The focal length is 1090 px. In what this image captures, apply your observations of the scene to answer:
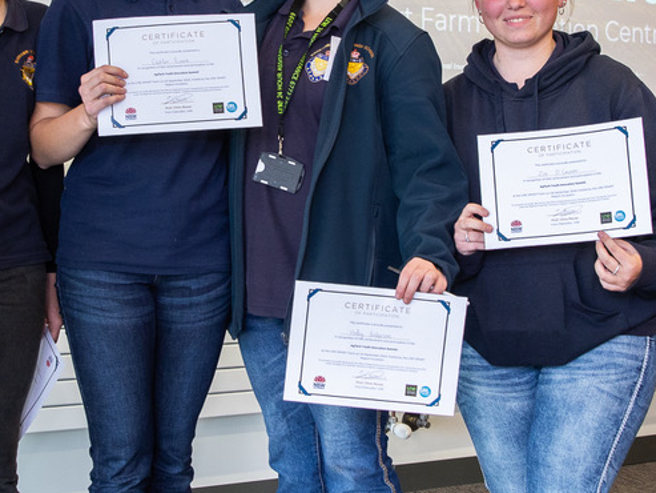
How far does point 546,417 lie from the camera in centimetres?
202

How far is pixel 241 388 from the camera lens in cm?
372

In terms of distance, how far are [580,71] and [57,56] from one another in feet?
3.22

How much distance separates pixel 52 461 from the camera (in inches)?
138

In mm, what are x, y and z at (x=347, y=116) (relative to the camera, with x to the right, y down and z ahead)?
(36, -244, 2055)

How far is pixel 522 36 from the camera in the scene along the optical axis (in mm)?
2028

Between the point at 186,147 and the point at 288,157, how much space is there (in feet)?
0.65

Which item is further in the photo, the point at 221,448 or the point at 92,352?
the point at 221,448

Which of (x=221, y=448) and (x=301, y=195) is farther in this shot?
(x=221, y=448)

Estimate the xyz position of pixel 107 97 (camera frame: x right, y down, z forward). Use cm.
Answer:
(-40, -27, 193)

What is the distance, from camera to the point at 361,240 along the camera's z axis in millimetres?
2043

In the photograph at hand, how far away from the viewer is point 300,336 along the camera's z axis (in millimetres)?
1975

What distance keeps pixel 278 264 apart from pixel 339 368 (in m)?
0.24

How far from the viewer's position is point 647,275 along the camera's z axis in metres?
1.94

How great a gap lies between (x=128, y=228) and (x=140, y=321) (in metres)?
0.18

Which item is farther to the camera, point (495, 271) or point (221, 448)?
point (221, 448)

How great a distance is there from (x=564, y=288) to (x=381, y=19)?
61cm

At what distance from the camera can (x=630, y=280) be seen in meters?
1.92

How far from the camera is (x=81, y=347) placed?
2101 mm

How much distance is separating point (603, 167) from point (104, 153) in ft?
3.00

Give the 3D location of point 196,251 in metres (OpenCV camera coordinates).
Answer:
(-0.25, 0.01, 2.08)
